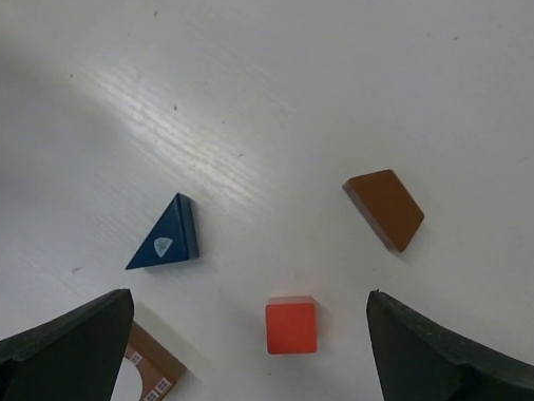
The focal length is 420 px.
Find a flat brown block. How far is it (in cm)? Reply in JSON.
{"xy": [383, 210], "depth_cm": 23.9}
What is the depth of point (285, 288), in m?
0.27
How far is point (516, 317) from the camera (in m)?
0.27
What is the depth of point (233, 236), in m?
0.27
